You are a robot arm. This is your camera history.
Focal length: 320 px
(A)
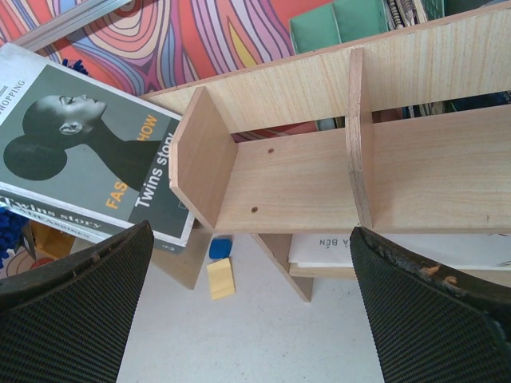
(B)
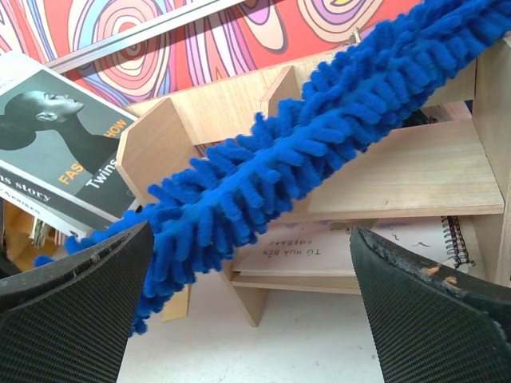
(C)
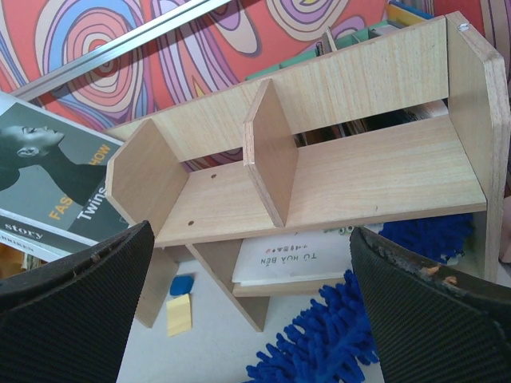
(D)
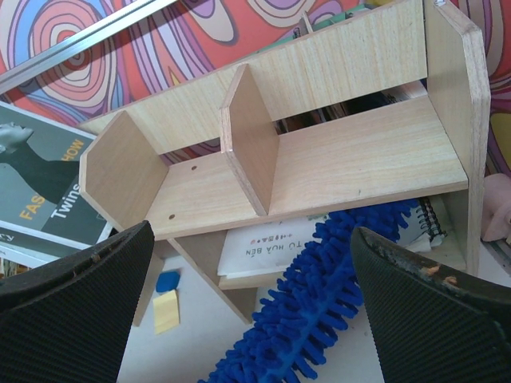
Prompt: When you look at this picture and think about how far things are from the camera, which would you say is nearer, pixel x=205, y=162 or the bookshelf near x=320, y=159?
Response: The bookshelf near x=320, y=159.

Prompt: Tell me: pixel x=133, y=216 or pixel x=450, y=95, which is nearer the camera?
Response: Pixel x=450, y=95.

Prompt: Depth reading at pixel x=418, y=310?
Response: Approximately 3.5 inches.

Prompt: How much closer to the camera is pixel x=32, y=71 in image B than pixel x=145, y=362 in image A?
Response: 6.1 inches.

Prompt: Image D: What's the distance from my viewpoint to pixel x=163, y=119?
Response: Approximately 16.8 inches.

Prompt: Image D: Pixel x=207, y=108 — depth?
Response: Approximately 16.0 inches.

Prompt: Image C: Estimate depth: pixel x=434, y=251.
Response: Approximately 13.3 inches.

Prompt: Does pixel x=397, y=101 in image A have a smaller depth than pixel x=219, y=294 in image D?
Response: Yes.

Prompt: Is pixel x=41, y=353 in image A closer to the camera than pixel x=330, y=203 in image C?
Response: Yes.

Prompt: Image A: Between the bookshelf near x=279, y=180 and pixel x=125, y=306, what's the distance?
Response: Approximately 11.5 inches.

